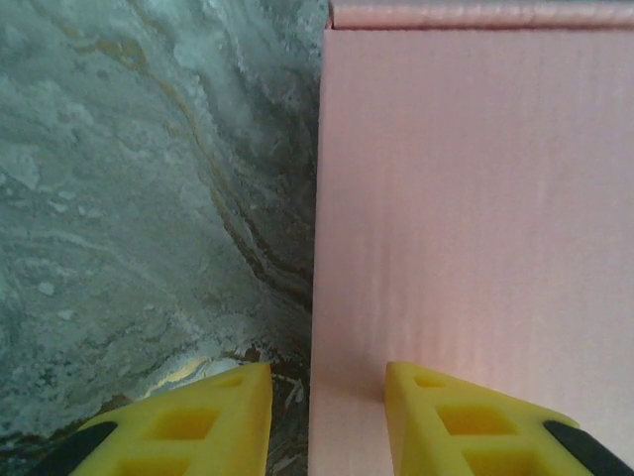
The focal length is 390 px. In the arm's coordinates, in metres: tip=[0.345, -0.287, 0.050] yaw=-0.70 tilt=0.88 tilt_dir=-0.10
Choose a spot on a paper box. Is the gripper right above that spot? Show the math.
Paper box: at (474, 252)
Where the gripper would land: (322, 383)
Error right in the picture ≈ 0.027 m
Error up in the picture ≈ 0.032 m
Picture right, in the arm's axes = (cos(yaw), sin(yaw)) = (cos(-0.70), sin(-0.70)) = (0.765, -0.644)
Picture up, in the arm's axes = (-sin(yaw), cos(yaw)) = (0.644, 0.765)
Move = error right × picture right + error up × picture up = 0.027 × (0.765, -0.644) + 0.032 × (0.644, 0.765) = (0.041, 0.007) m
Goal = tip + move = (0.345, -0.287) + (0.041, 0.007) = (0.386, -0.280) m
Distance to move = √(0.041² + 0.007²) = 0.042 m
Lined up (within 0.02 m)? 0.042 ≥ 0.02, so no
